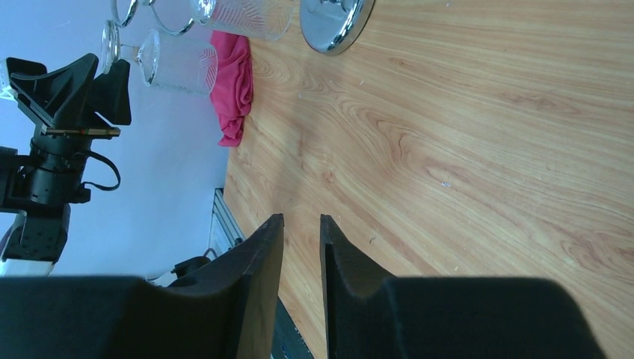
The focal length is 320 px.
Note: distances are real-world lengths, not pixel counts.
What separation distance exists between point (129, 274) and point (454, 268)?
0.900m

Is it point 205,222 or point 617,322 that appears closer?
point 617,322

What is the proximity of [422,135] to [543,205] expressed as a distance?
121 millimetres

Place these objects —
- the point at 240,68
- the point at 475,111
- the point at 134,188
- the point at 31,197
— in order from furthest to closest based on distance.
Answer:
the point at 134,188 > the point at 240,68 > the point at 31,197 > the point at 475,111

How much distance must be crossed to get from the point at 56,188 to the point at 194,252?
60.9 centimetres

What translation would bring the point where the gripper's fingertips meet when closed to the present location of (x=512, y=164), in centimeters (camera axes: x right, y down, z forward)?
(15.9, -3.0, 9.8)

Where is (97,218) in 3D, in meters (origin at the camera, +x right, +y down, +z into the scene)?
(-0.528, 0.100, 0.778)

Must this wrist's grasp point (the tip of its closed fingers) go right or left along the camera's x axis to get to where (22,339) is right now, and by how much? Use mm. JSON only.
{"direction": "left", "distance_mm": 21}

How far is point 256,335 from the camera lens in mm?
81

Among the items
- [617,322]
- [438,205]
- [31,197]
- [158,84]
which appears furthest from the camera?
[31,197]

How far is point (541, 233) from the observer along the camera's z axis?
0.231 meters

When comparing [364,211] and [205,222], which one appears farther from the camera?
[205,222]

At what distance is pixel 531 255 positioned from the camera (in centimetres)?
23.7

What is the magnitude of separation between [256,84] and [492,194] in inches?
20.35

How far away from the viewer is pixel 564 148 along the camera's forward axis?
0.716 feet

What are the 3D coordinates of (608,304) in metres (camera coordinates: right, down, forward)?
(0.186, 0.080, 0.202)

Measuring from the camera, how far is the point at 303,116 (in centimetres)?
50.5

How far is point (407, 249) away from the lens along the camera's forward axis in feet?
1.103

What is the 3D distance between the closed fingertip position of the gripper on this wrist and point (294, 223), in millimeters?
395

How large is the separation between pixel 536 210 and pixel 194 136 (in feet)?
2.451

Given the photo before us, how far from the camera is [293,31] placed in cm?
52.1

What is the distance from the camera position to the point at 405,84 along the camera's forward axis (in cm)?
33.3

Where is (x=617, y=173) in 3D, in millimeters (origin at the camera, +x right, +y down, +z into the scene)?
(187, -2, 196)

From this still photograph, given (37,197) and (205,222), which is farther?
(205,222)

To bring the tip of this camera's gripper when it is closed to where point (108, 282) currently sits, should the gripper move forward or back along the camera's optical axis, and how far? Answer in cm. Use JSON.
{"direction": "back", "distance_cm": 11.6}

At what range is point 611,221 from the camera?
0.199 metres

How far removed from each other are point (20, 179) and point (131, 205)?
43.4 centimetres
